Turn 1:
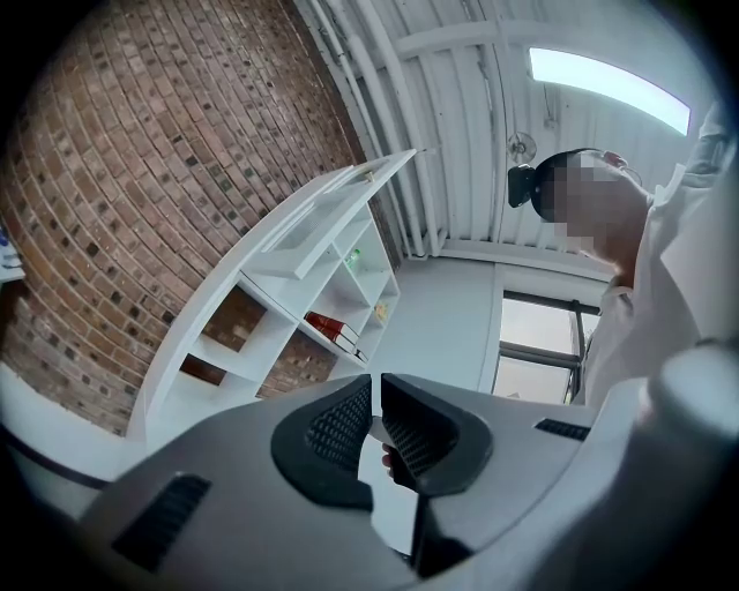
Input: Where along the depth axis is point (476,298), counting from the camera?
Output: 1500 millimeters
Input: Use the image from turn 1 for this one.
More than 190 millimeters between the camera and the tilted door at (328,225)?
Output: yes
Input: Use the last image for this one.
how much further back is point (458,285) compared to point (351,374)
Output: 506 millimeters
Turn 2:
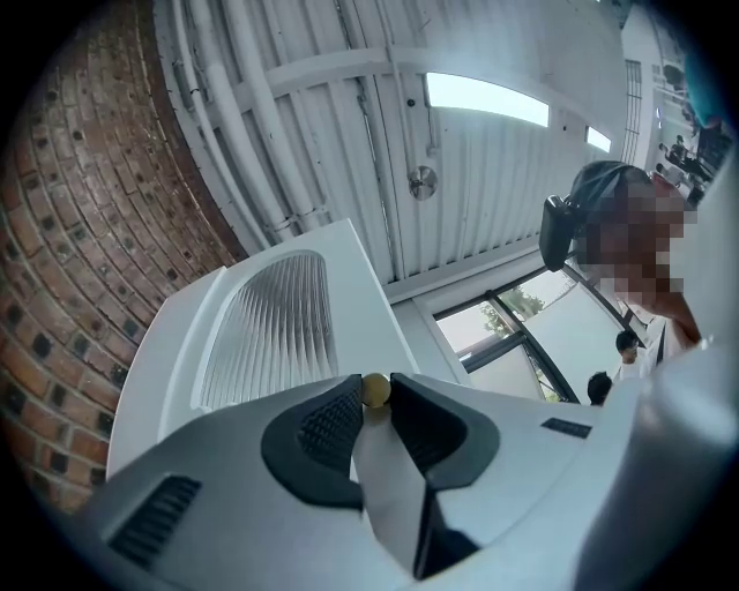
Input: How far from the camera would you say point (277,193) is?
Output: 965 millimeters
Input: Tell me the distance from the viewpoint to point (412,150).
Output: 1073 millimeters
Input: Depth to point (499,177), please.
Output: 1326 millimeters
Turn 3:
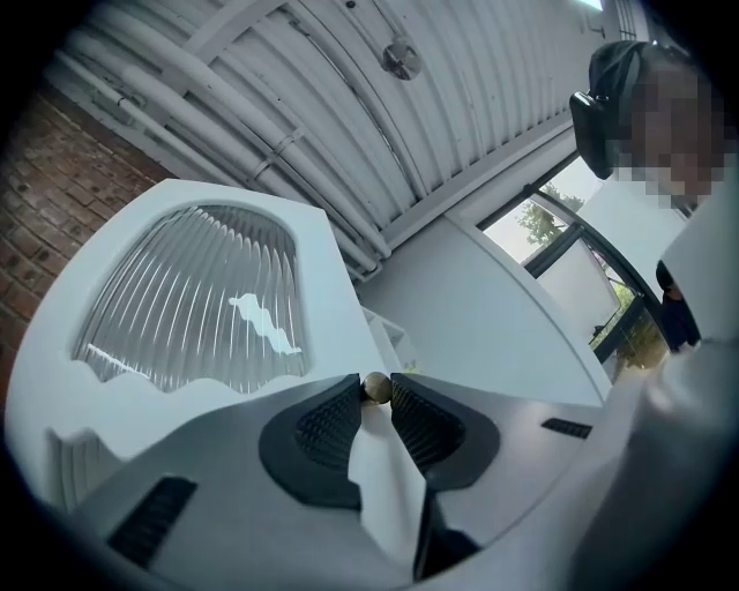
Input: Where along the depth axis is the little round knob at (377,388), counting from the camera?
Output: 104 millimeters
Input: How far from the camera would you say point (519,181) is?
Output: 1268 millimeters
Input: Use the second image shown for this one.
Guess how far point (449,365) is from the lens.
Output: 1288 millimeters
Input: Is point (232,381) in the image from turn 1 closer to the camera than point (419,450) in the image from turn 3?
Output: no
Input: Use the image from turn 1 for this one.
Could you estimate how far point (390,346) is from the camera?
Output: 1489 millimeters
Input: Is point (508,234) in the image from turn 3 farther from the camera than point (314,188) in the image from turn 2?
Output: yes
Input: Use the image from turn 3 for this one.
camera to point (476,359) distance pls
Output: 905 millimeters
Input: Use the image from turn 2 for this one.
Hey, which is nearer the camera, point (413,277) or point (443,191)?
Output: point (443,191)
